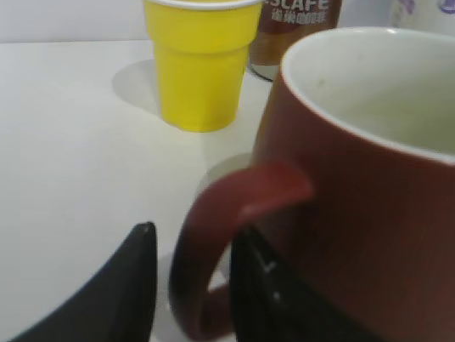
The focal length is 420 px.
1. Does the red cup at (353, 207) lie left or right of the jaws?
For the red cup at (353, 207), it's right.
